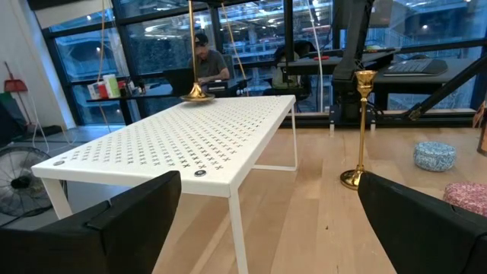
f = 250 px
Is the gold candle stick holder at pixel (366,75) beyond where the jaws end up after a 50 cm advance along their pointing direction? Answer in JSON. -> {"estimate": false}
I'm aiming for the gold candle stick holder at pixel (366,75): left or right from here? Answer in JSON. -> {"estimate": "right"}
